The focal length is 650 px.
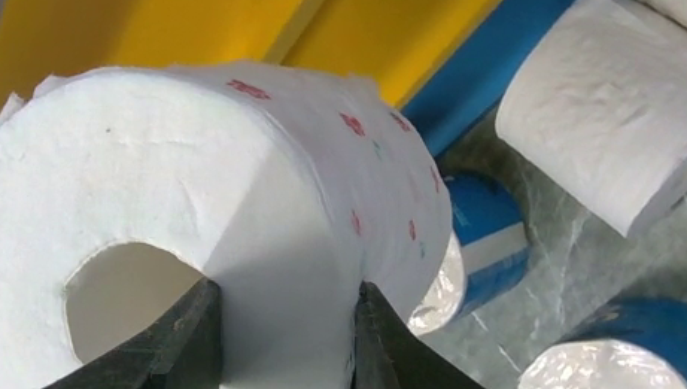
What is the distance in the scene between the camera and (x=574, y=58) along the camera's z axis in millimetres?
358

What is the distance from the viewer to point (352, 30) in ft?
1.327

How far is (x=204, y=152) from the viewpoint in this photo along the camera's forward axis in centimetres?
12.9

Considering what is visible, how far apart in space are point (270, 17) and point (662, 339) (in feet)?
0.919

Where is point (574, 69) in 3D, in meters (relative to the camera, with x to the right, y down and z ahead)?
(0.125, -0.068, 0.358)

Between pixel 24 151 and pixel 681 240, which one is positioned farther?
pixel 681 240

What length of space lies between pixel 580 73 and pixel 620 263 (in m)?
0.167

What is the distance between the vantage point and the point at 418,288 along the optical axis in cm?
19.8

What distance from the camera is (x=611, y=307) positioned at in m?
0.444

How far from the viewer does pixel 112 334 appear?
156 mm

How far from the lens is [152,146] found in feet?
0.431

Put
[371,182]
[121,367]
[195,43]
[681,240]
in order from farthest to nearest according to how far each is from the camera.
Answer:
1. [681,240]
2. [195,43]
3. [371,182]
4. [121,367]

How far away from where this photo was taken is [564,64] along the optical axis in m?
0.361

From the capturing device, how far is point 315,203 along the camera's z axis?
0.413 feet

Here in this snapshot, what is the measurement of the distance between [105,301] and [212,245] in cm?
3.9

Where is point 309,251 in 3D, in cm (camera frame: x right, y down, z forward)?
(-0.7, 1.1, 12.7)

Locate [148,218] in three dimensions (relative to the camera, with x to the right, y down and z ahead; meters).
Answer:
(-0.041, 0.005, 0.135)

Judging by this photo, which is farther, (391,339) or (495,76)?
(495,76)

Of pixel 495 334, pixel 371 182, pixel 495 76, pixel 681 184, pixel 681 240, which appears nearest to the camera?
pixel 371 182

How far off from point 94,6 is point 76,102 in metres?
0.242

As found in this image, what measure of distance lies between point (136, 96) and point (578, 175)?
298mm
